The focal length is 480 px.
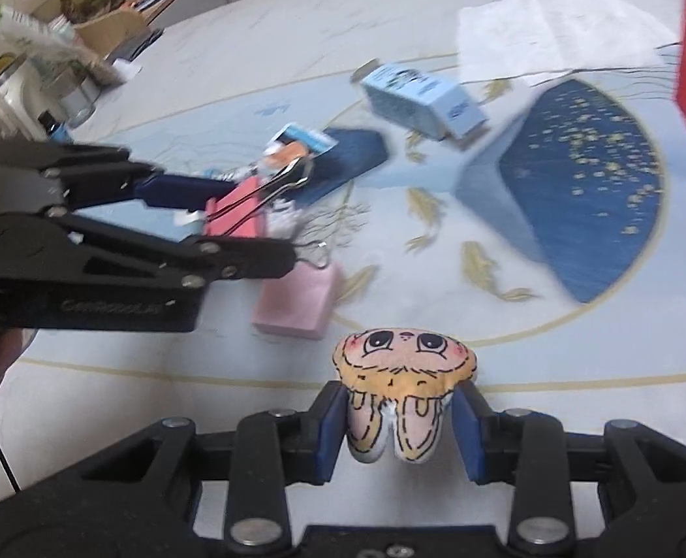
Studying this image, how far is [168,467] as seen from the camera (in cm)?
7.5

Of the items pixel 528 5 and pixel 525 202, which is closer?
pixel 525 202

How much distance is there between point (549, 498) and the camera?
62 millimetres

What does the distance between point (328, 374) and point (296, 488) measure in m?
0.06

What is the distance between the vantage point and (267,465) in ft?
0.26

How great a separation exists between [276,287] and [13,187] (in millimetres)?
154

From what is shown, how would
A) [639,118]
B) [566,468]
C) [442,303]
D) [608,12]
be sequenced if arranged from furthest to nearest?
1. [608,12]
2. [639,118]
3. [442,303]
4. [566,468]

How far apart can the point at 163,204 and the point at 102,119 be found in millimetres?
444

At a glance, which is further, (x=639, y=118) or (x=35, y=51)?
(x=35, y=51)

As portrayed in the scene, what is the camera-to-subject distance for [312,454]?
100 millimetres

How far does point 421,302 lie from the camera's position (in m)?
0.25

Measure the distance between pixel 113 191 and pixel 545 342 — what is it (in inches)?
8.60

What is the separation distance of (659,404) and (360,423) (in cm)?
13.3

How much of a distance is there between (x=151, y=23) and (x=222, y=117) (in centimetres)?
50.7

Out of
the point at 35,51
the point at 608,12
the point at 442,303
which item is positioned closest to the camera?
the point at 442,303

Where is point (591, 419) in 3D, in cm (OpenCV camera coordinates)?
(10.4, 6.0, 18.2)

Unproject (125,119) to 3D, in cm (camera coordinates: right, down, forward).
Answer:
(-27.0, -19.1, 53.3)

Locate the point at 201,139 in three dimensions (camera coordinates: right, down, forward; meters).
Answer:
(-0.134, -0.128, 0.427)

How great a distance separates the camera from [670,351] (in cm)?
18.3

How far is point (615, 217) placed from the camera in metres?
0.23

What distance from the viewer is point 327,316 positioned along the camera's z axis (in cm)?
26.1

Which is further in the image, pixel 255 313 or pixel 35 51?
pixel 35 51

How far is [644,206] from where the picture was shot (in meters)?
0.23
